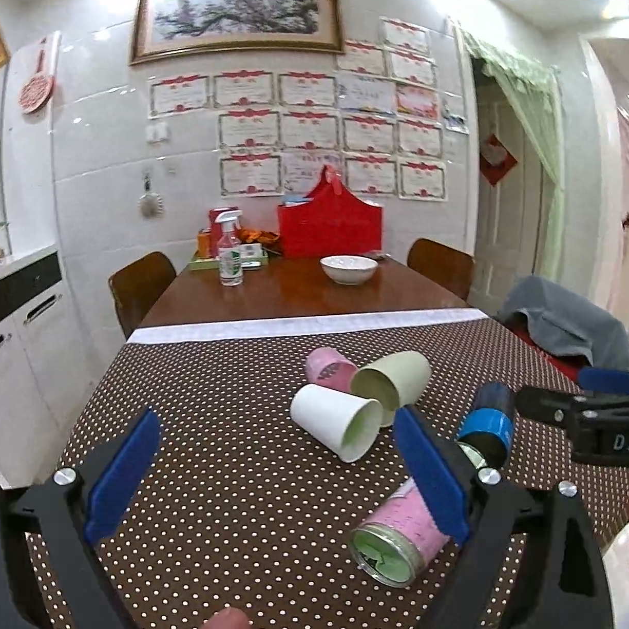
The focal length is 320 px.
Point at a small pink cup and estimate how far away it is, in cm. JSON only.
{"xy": [333, 370], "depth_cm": 39.4}
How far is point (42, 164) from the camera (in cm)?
108.6
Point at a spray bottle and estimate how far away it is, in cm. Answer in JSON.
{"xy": [227, 248], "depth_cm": 89.3}
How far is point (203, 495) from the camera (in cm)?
28.8
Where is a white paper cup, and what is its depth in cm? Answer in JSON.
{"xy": [344, 421], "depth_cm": 29.7}
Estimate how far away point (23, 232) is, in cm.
120.1
